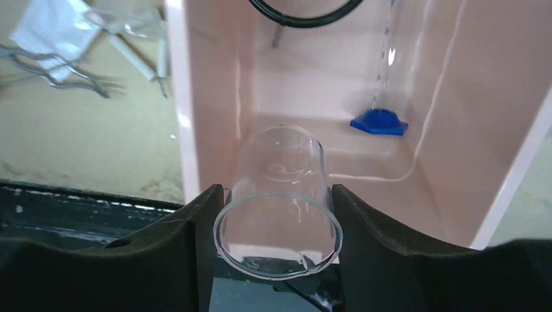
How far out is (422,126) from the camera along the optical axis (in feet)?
0.948

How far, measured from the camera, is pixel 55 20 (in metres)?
0.273

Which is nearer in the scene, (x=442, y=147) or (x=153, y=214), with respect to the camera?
(x=442, y=147)

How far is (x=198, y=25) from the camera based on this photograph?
16.2 centimetres

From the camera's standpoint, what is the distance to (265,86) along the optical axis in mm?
298

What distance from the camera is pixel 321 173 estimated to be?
0.148m

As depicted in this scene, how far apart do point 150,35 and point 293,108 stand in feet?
0.527

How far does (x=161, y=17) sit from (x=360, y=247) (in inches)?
11.02

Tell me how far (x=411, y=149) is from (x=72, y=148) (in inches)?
15.74

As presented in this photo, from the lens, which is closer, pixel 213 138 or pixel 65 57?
pixel 213 138

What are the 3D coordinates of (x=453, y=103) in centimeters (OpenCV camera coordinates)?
(14.9, -5.0, 24.3)

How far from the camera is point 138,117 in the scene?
1.052 ft

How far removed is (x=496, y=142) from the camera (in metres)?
0.190

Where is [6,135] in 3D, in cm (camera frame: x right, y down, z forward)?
(-33.2, -3.1, 33.9)

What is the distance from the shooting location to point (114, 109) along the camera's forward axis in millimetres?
317

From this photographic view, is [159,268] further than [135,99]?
No

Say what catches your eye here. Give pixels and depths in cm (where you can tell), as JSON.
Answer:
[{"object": "black wire ring", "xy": [303, 16]}, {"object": "blue-capped tube", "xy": [379, 123], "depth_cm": 26.7}, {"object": "clear glass beaker", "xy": [280, 162]}]

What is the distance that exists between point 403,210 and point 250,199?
0.623 ft
